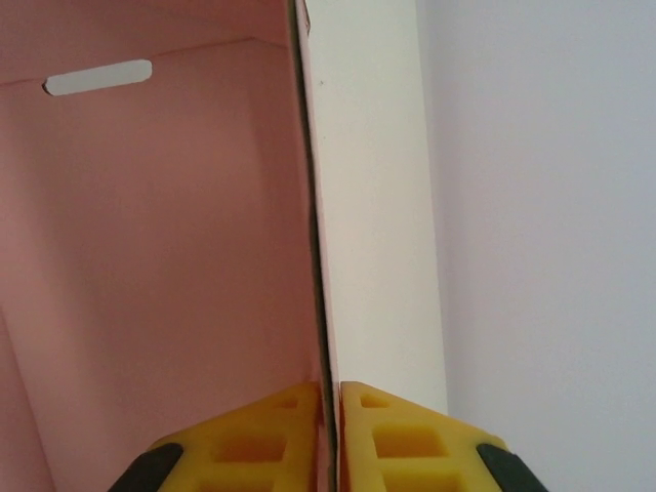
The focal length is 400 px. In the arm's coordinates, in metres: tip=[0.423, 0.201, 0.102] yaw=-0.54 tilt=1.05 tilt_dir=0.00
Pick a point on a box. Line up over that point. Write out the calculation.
Box: pixel (160, 279)
Where the gripper would land: (104, 340)
Error right in the picture ≈ 0.016 m
Error up in the picture ≈ 0.022 m
Picture right, in the arm's axes = (cos(yaw), sin(yaw)) = (cos(-0.54), sin(-0.54)) = (0.858, -0.514)
Picture up, in the arm's axes = (-sin(yaw), cos(yaw)) = (0.514, 0.858)
Move = error right * picture right + error up * picture up = 0.016 * (0.858, -0.514) + 0.022 * (0.514, 0.858) = (0.025, 0.011) m
Target = tip + move = (0.423, 0.201) + (0.025, 0.011) = (0.448, 0.212) m
Length of the move = sqrt(0.025^2 + 0.011^2) = 0.027 m
Already lined up (within 0.02 m)? 0.027 >= 0.02, so no
